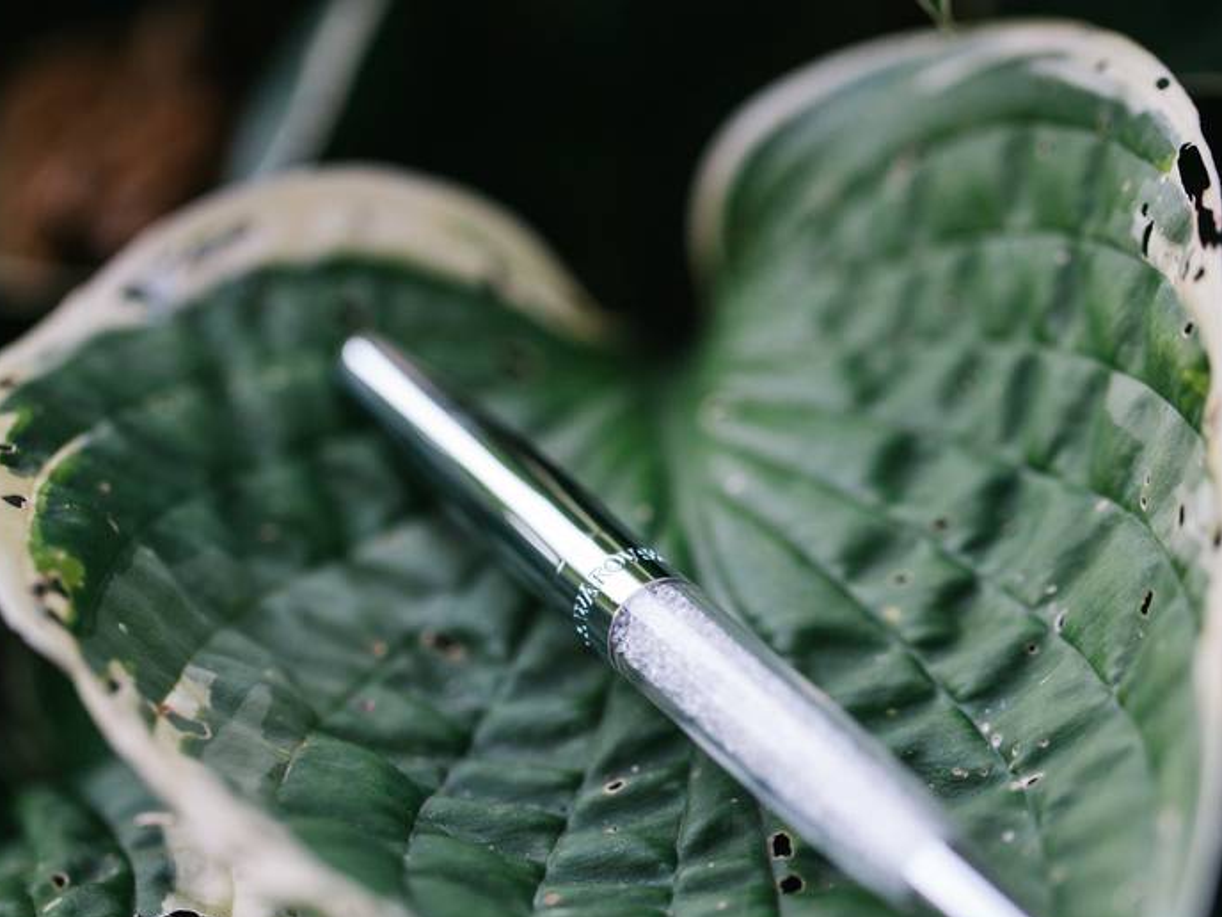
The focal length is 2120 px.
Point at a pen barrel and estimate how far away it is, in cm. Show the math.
Position in the image: (775, 734)
Edge pixels: (626, 599), (913, 855)
Size in pixels = sqrt((913 - 626)^2 + (855 - 599)^2) = 385 px
Physical size ≈ 4.8 cm
Distance from the camera = focal length * physical size / size in pixels = 2120 * 4.8 / 385 = 26.4 cm
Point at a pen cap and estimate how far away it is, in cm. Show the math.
Position in the image: (505, 491)
Edge pixels: (345, 345), (626, 598)
Size in pixels = sqrt((626 - 345)^2 + (598 - 345)^2) = 378 px
Physical size ≈ 5.4 cm
Distance from the camera = focal length * physical size / size in pixels = 2120 * 5.4 / 378 = 30.3 cm
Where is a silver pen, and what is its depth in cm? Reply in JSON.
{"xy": [709, 670], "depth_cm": 27.1}
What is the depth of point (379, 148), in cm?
39.2
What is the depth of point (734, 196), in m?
0.36
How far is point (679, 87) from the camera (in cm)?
40.6
